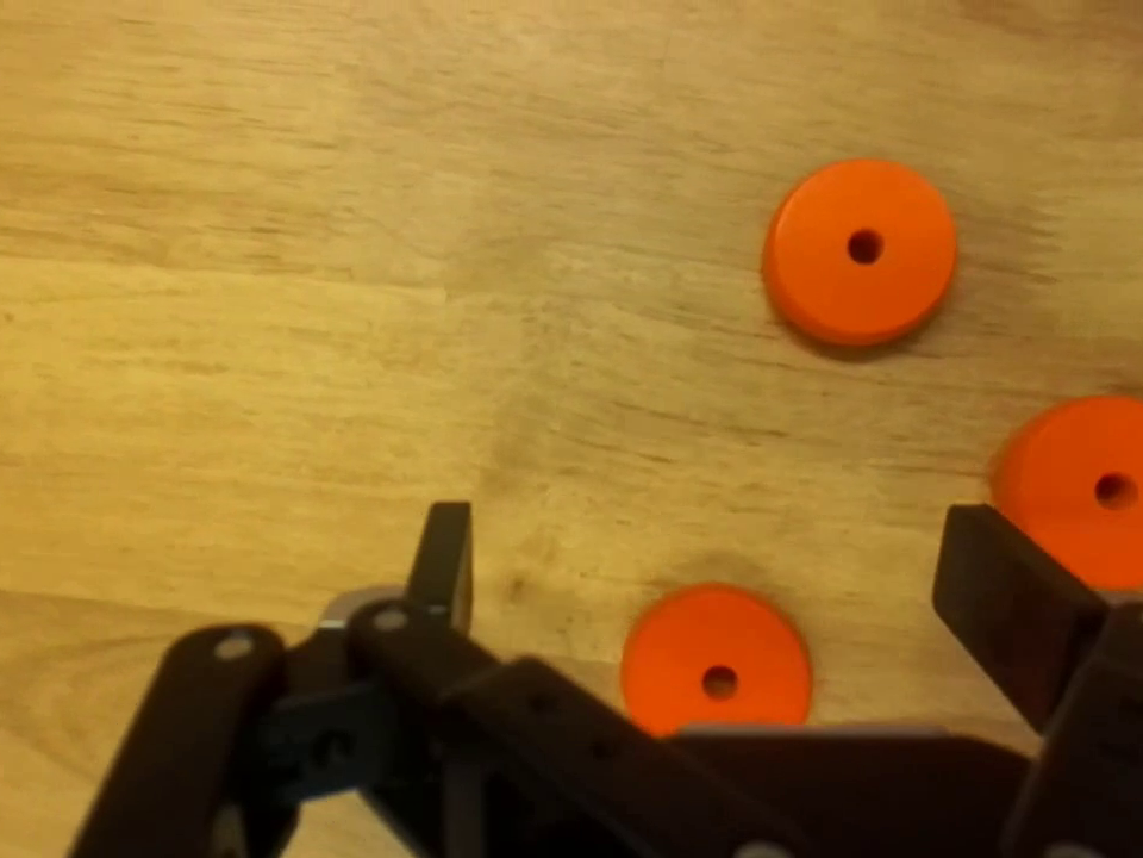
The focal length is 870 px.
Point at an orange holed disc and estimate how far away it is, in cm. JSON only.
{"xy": [713, 657], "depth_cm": 17.1}
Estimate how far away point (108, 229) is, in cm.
20.0
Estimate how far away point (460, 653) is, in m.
0.106
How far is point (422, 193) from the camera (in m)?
0.192
